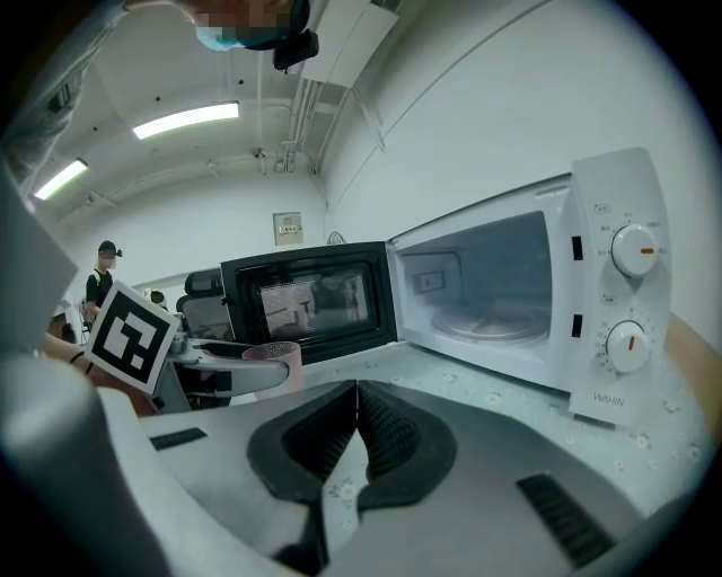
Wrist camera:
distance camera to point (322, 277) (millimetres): 341
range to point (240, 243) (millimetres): 2127
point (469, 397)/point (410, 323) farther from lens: point (410, 323)
